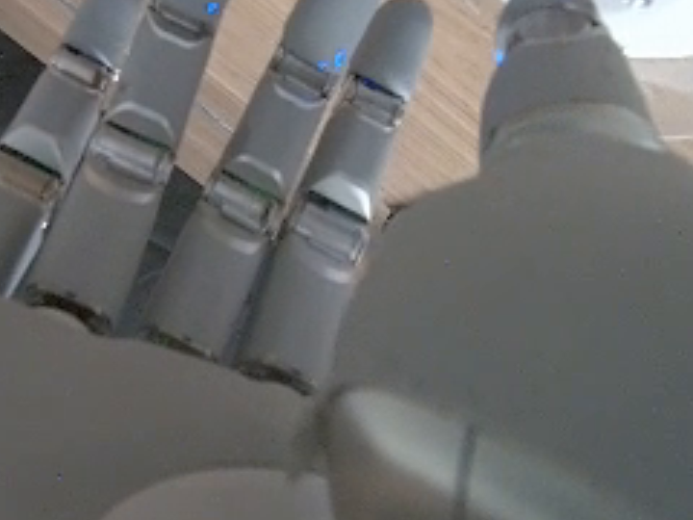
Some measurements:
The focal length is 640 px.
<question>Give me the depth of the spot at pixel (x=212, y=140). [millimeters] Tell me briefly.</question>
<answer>497 mm, roughly.</answer>
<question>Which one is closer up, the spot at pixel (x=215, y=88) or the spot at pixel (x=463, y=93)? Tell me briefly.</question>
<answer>That would be the spot at pixel (x=463, y=93).</answer>
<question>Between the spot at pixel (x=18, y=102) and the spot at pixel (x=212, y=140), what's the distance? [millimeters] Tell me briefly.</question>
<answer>315 mm</answer>
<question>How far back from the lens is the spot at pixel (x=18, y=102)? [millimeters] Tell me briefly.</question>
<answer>Its depth is about 656 mm.</answer>
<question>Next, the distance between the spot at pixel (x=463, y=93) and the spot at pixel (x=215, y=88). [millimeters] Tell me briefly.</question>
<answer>I get 195 mm.</answer>
